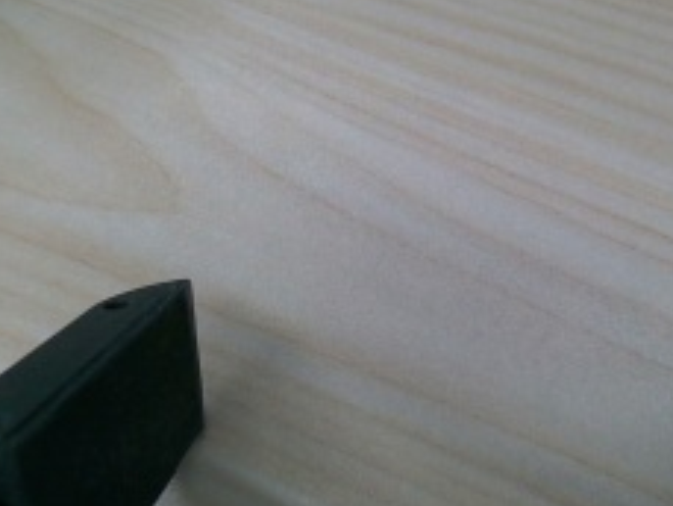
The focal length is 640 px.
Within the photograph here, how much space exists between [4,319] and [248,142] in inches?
2.04

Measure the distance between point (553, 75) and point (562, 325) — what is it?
5.5 cm

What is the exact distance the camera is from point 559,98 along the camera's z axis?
0.405 feet

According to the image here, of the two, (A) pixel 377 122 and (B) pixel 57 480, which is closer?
(B) pixel 57 480

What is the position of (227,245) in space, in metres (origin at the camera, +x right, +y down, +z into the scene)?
(-0.019, -0.001, 0.118)

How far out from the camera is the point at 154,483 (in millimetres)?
77

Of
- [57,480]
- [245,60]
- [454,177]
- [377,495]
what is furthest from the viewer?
[245,60]

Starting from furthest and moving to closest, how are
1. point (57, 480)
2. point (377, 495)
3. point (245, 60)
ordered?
point (245, 60) > point (377, 495) > point (57, 480)

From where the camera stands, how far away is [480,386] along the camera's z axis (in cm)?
9.9

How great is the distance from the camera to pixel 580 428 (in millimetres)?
94

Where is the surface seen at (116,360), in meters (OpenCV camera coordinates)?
(-0.022, 0.011, 0.070)

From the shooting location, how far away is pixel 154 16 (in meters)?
0.148

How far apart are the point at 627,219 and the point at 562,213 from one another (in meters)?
0.012

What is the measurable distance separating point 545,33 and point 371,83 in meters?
0.039

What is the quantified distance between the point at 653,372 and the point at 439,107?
64 millimetres

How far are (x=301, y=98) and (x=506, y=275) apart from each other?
56mm

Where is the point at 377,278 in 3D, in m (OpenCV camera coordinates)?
(0.007, 0.004, 0.111)

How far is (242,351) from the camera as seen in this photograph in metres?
0.108

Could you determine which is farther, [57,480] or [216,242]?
[216,242]

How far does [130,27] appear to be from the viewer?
14.7cm

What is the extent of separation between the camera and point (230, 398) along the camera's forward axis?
0.344 ft

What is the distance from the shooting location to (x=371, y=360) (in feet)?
0.341
